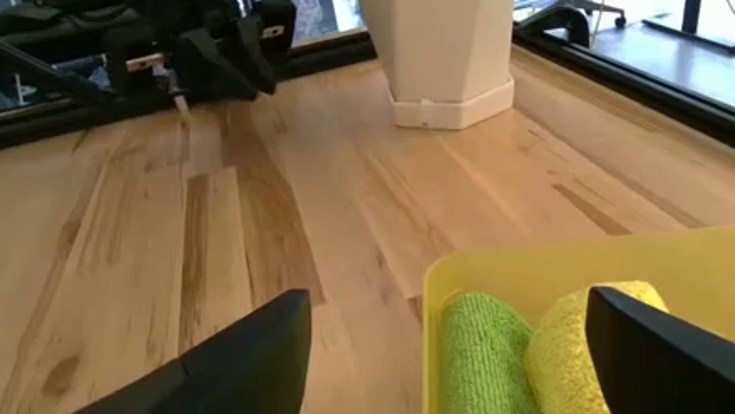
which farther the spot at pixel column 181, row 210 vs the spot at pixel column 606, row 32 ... spot at pixel column 606, row 32
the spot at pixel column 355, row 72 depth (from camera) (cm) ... 69.7
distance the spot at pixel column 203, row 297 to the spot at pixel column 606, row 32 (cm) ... 321.3
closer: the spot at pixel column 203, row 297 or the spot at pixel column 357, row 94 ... spot at pixel column 203, row 297
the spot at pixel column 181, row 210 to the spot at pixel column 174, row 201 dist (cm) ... 2.0
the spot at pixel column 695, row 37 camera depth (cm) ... 265.3
